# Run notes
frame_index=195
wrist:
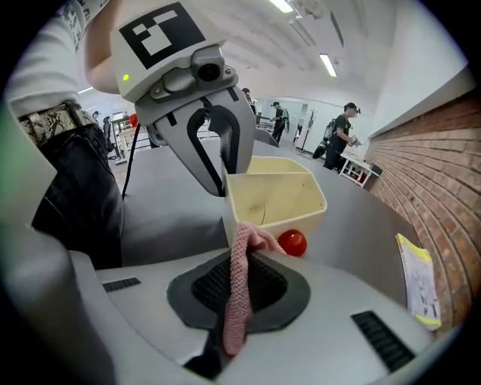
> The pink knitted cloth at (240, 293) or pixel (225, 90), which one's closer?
The pink knitted cloth at (240, 293).
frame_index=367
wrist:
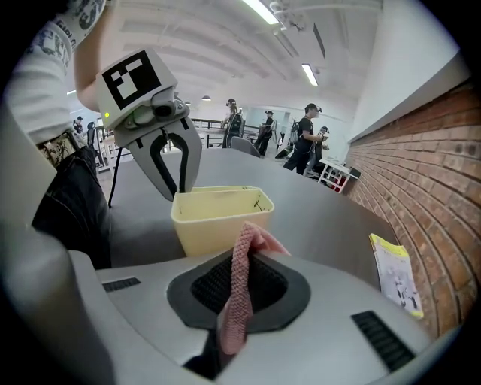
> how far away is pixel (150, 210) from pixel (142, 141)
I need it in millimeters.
190 mm.
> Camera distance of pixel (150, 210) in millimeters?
231 mm.
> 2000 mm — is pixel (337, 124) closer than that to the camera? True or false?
False.
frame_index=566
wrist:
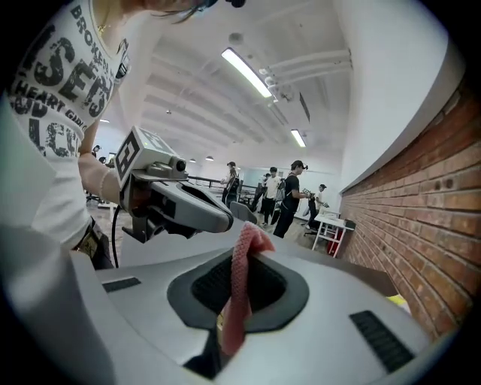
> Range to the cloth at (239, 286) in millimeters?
75 mm.
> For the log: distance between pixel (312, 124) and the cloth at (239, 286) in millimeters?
4145 mm.
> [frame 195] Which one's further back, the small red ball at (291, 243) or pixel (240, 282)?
The small red ball at (291, 243).
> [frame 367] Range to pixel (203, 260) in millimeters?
71 mm.
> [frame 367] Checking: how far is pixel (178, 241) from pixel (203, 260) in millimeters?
152 mm.
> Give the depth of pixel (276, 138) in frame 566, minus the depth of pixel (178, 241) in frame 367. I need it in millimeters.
4642 mm.
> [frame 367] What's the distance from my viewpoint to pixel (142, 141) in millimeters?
109 mm.
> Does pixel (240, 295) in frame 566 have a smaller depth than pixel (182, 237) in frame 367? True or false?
True.
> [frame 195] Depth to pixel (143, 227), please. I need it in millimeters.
157 mm.
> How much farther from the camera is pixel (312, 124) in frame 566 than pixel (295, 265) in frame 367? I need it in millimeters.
2831 mm.
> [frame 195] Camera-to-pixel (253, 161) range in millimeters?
169 mm.
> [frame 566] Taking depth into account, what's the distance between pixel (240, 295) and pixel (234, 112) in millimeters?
4361 mm.
